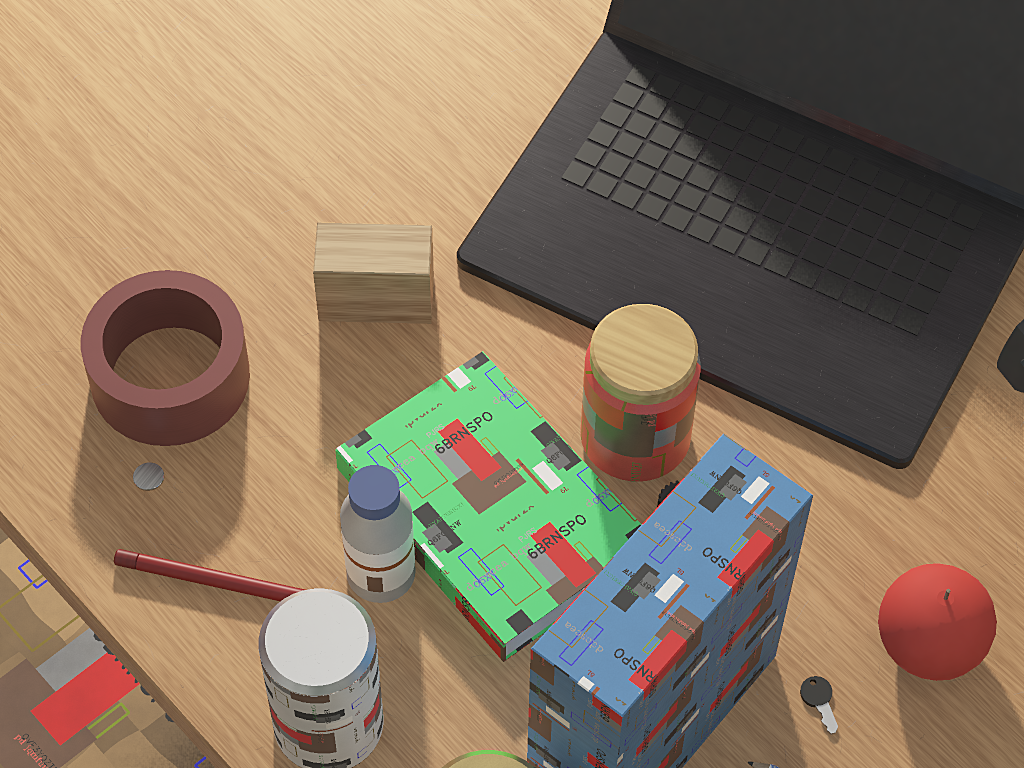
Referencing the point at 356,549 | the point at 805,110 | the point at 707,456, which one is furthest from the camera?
the point at 805,110

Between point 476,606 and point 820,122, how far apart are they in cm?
44.4

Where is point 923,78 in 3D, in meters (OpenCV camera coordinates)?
(0.276, -0.205, 1.676)

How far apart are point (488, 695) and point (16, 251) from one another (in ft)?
1.486

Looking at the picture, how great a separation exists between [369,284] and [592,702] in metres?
0.411

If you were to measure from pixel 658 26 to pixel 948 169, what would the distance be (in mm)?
225

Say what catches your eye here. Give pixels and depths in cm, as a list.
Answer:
- block [374,272]: 159.9 cm
- key [820,700]: 151.0 cm

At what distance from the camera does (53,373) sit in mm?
1628

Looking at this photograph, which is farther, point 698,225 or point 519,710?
point 698,225

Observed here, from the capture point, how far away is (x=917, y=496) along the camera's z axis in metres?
1.586

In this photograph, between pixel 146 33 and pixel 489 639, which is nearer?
pixel 489 639

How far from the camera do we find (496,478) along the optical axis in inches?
61.47

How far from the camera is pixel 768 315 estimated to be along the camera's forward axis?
5.384 feet

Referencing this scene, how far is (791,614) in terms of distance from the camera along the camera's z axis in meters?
1.543

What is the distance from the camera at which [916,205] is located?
1.686 metres

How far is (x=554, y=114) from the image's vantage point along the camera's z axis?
5.657 feet

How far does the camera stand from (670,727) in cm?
139.4

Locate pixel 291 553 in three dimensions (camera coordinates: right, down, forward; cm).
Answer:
(-13.8, 10.6, 156.2)
